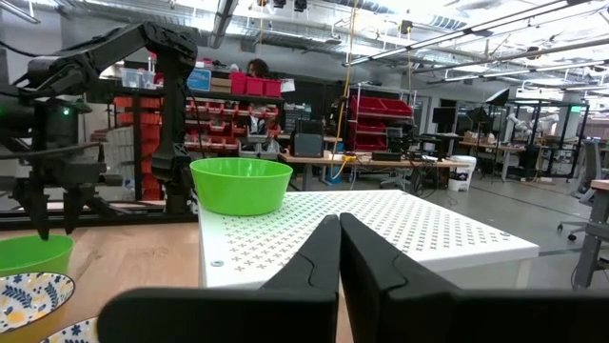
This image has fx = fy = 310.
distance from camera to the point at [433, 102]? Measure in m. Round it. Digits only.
5.3

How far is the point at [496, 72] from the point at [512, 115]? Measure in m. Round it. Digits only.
0.8

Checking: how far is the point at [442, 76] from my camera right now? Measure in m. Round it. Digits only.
5.2

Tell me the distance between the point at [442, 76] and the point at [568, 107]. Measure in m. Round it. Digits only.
2.0

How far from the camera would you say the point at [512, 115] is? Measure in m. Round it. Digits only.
5.1

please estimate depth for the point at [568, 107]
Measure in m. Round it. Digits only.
4.9

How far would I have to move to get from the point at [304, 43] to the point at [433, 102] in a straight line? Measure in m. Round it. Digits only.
2.4

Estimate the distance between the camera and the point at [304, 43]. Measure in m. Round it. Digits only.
4.8

